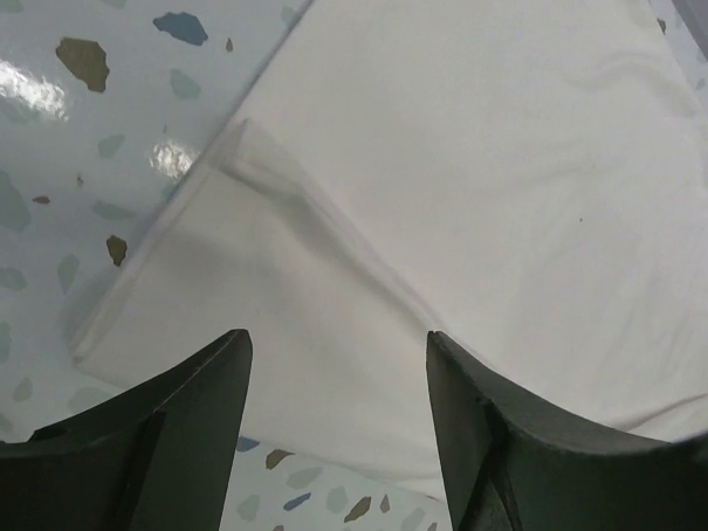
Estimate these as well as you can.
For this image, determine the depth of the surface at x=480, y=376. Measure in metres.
Looks like 0.103 metres.
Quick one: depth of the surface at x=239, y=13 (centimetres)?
It's about 18.9 centimetres away.
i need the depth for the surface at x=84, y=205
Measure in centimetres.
Around 17.7 centimetres.
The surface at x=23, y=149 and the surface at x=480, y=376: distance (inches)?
Looks like 6.8 inches.
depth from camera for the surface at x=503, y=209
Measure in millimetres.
284 millimetres.
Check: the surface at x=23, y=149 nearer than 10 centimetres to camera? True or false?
False
